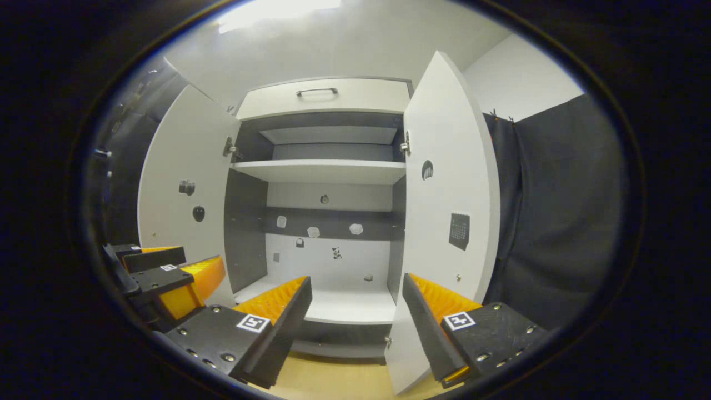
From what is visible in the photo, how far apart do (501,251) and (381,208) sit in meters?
0.63

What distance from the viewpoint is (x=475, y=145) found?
11.7 cm

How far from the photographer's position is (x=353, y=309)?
40.1 cm

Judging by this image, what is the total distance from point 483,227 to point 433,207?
0.10m

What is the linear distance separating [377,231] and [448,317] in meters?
0.46

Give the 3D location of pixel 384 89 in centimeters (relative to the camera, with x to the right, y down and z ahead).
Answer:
(6.4, -30.0, 32.1)

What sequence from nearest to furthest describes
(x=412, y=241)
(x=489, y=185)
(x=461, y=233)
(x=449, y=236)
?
(x=489, y=185), (x=461, y=233), (x=449, y=236), (x=412, y=241)

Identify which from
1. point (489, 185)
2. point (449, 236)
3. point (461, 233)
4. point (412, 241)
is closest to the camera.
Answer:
point (489, 185)

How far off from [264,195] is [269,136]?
207mm

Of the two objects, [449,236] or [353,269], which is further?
[353,269]

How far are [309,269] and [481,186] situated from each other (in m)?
0.53

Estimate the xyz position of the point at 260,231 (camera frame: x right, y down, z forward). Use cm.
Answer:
(-29.6, 9.5, 48.5)

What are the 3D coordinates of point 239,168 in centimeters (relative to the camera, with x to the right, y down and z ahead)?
(-27.0, -9.3, 33.4)

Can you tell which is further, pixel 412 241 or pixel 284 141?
pixel 284 141

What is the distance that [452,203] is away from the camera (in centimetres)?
16.0

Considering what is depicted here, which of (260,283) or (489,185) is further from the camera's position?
(260,283)

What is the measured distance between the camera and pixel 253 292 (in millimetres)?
385

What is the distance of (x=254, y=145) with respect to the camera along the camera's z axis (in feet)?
1.32

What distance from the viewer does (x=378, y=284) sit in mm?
513

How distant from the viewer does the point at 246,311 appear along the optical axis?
2.86 inches

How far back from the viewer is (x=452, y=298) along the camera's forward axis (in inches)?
3.66

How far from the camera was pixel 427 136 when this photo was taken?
8.55 inches

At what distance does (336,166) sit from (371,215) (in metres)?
0.25
